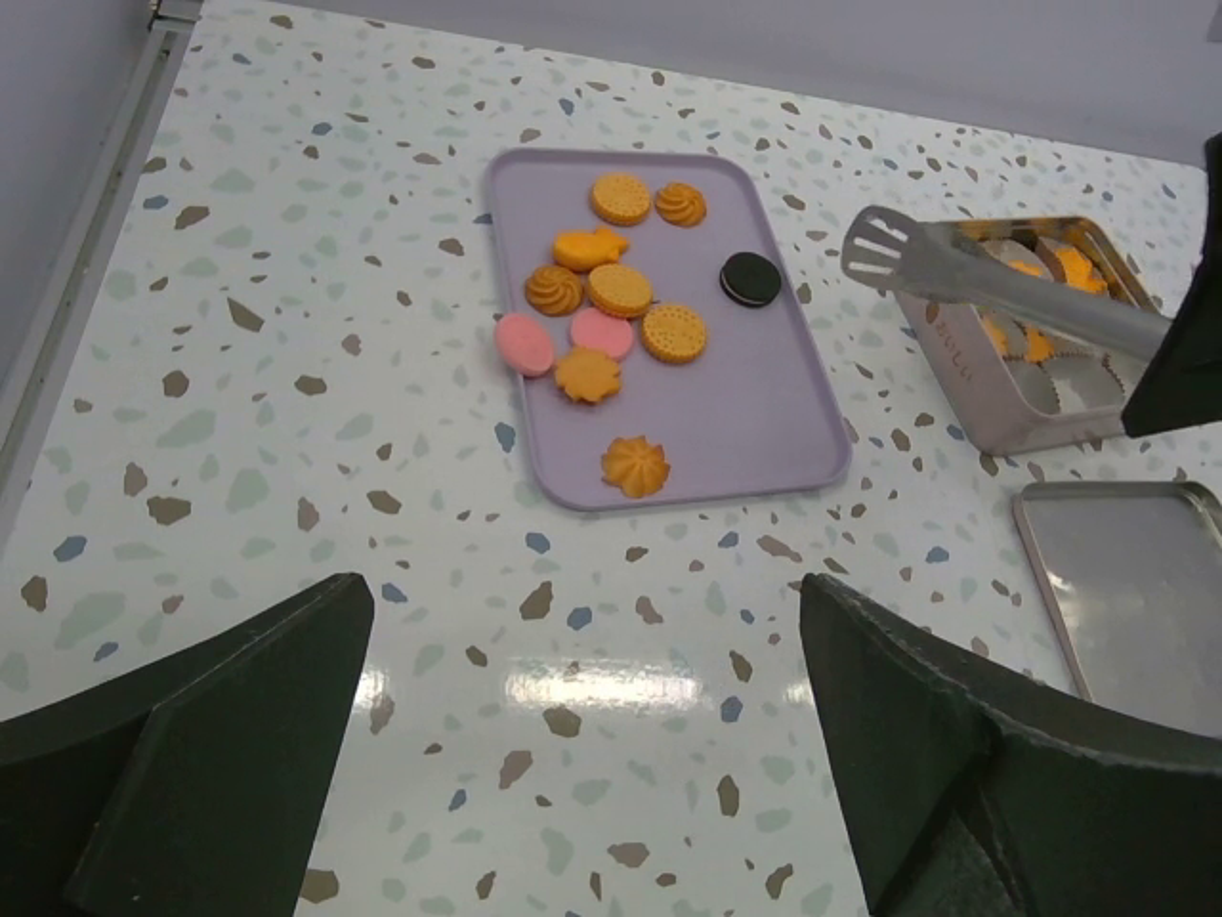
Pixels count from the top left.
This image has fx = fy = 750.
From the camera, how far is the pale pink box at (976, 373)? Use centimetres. Roughly 54.0 centimetres
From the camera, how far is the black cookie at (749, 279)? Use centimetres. Roughly 56.2 centimetres
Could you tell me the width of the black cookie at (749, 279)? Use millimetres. Roughly 46 millimetres
